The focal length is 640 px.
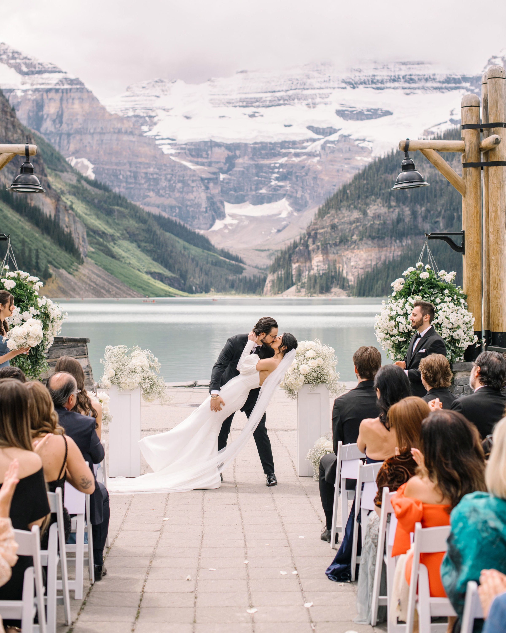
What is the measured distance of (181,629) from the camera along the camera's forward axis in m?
3.46

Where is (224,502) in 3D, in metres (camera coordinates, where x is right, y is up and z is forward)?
(-0.27, -1.79, 6.20)

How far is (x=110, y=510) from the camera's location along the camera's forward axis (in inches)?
233

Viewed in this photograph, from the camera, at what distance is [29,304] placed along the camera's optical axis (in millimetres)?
8781

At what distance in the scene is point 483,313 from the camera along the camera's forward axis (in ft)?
30.2

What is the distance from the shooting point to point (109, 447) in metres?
7.73

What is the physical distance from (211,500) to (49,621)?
3118mm

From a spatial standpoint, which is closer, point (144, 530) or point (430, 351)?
point (144, 530)

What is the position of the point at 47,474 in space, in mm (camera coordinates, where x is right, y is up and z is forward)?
(-1109, -848, 3469)

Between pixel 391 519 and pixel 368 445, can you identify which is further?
pixel 368 445

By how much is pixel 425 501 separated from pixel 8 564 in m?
1.82

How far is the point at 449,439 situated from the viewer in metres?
2.70

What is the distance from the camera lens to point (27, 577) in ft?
9.04

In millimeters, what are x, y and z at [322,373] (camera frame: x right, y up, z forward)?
(796, -651, 7359)

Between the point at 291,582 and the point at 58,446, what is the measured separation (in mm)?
1788

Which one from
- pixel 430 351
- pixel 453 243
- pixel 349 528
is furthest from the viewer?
pixel 453 243

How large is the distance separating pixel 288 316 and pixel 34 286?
68.5 metres

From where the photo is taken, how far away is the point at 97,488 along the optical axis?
4.27 metres

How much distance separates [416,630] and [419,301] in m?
4.56

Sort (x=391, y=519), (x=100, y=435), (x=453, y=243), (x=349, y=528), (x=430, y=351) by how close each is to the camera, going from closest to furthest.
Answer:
(x=391, y=519), (x=349, y=528), (x=100, y=435), (x=430, y=351), (x=453, y=243)

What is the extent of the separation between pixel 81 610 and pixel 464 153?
296 inches

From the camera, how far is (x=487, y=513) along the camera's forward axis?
2.24 metres

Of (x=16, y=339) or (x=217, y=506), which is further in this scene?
(x=16, y=339)
